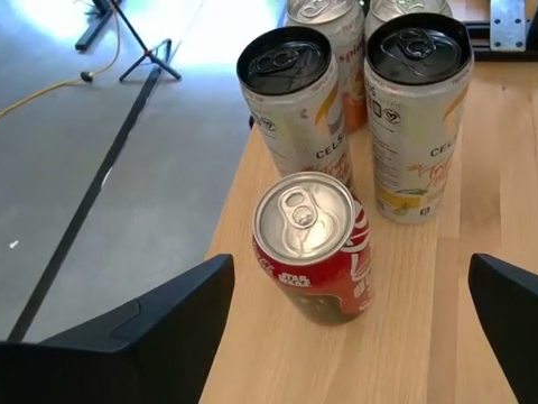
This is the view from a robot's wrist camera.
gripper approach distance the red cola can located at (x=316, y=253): 0.06 metres
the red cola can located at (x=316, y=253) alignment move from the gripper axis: left: 0.01 metres, down: 0.03 metres
